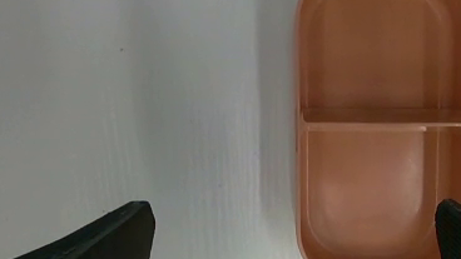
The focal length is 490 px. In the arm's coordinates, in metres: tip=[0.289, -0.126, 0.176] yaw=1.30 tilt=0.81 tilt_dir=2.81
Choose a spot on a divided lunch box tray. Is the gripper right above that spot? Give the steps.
Divided lunch box tray: pixel (387, 20)
Spot straight below the gripper: (278, 165)
Gap right in the picture: about 0.068 m
Gap up in the picture: about 0.089 m
Picture right, in the arm's axes = (cos(yaw), sin(yaw)) = (cos(1.30), sin(1.30)) = (0.267, 0.964)
Picture up, in the arm's axes = (-sin(yaw), cos(yaw)) = (-0.964, 0.267)
Move = gap right * picture right + gap up * picture up = 0.068 * (0.267, 0.964) + 0.089 * (-0.964, 0.267) = (-0.068, 0.089) m
New position = tip + move = (0.289, -0.126) + (-0.068, 0.089) = (0.221, -0.037) m
Distance to move = sqrt((-0.068)^2 + 0.089^2) = 0.112 m
Lined up (within 0.02 m)? 0.112 >= 0.02, so no
